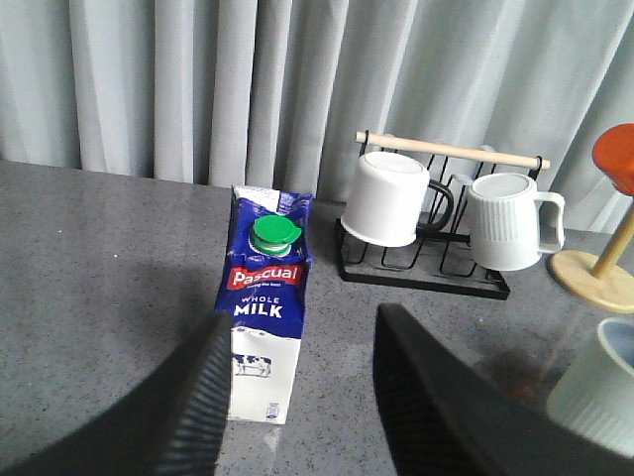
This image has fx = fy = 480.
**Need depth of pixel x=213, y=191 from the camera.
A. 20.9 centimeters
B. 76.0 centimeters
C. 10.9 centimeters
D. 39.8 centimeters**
B

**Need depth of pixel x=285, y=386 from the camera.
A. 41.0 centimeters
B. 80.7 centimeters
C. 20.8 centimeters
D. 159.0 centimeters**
A

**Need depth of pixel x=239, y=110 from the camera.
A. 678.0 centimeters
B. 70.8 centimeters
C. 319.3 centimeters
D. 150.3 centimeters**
B

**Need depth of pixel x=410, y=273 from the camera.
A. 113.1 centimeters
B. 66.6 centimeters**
B

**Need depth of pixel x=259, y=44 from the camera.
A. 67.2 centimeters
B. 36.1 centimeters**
A

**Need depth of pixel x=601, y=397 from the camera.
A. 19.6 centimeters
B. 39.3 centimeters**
B

